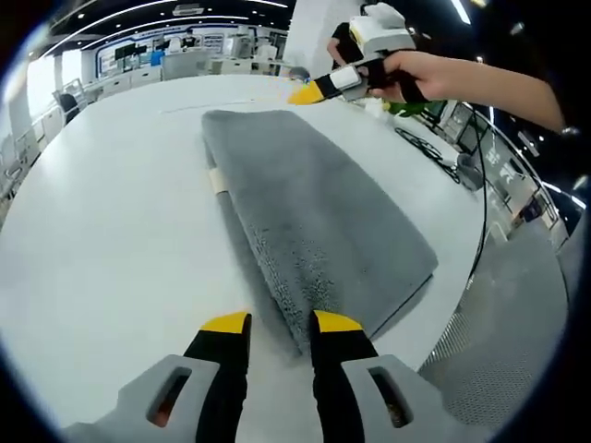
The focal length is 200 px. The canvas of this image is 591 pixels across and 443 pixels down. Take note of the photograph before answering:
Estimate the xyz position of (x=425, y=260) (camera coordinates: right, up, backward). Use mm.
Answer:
(129, -34, -150)

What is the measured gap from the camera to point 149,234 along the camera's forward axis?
0.141 meters

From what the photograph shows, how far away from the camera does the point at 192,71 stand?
1508 mm

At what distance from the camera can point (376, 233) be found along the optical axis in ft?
0.533

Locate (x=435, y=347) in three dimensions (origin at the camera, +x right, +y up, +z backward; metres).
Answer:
(0.143, -0.120, -0.122)

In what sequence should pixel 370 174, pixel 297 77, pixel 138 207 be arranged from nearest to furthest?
1. pixel 138 207
2. pixel 370 174
3. pixel 297 77

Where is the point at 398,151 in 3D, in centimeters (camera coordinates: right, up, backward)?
(27.9, 18.7, -41.9)

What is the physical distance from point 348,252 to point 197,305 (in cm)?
11.8

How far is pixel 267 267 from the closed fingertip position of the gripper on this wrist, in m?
0.026

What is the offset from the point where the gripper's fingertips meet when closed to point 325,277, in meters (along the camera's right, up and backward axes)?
(0.028, 0.015, -0.005)

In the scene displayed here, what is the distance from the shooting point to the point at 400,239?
0.162m

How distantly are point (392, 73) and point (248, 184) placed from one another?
21.6 cm

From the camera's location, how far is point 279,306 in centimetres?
13.0

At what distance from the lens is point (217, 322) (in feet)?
0.292

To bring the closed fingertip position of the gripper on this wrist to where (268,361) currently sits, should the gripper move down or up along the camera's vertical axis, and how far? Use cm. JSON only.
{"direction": "down", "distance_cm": 3.7}

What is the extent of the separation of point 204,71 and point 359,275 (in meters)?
2.615

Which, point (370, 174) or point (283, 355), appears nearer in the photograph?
point (283, 355)

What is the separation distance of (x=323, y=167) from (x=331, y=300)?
0.148 metres

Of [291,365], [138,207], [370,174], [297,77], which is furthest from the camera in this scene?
[297,77]

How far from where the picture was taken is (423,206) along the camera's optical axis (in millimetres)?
274

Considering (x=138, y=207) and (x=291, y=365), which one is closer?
(x=291, y=365)

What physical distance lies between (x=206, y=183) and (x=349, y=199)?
5.92 inches

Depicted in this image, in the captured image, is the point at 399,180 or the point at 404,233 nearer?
the point at 404,233

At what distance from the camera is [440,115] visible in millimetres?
1269

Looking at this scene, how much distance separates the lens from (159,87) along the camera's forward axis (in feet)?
1.688

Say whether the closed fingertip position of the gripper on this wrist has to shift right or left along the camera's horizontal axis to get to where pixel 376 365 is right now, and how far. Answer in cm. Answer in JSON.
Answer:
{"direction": "right", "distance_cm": 3.5}

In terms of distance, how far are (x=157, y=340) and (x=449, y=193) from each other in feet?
1.911
